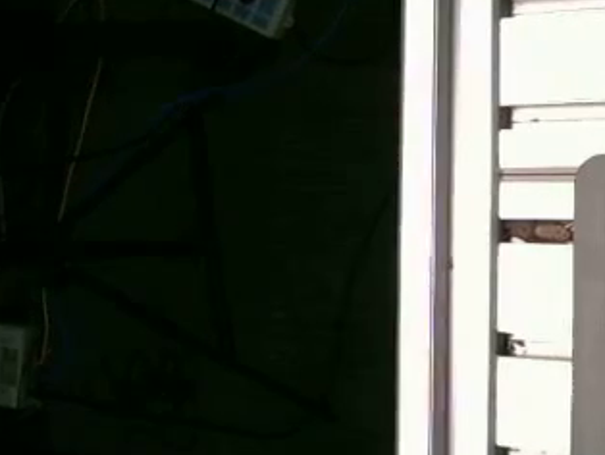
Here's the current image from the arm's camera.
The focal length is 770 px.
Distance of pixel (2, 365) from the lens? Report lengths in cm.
The depth is 162.6 centimetres.

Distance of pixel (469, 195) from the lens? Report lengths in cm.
Estimated at 25.6 centimetres.

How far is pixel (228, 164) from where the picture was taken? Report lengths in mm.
1342 millimetres.

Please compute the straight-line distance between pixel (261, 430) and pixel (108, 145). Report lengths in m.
Approximately 0.616 metres.

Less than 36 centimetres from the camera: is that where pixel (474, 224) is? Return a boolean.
true

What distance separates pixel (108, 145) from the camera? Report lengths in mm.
I'd say 1516 millimetres.

